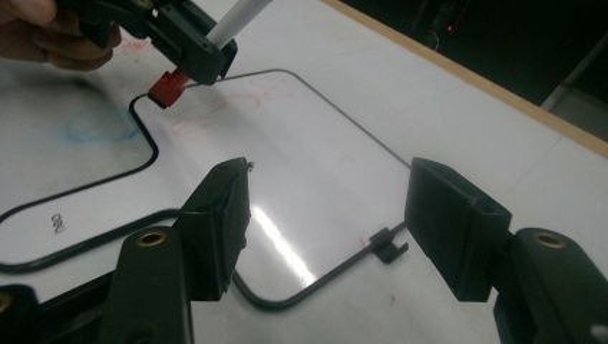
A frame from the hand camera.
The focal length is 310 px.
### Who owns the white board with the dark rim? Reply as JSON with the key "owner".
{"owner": "can't tell from the photo"}

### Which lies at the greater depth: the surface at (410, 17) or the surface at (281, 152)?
The surface at (410, 17)

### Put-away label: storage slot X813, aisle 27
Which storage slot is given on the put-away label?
X813

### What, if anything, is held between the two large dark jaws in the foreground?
nothing

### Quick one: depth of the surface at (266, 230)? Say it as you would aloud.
Eighteen centimetres

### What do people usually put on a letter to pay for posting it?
a postage stamp

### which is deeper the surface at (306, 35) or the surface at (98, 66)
The surface at (306, 35)

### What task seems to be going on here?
handling a small whiteboard

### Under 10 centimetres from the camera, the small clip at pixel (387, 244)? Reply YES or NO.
NO

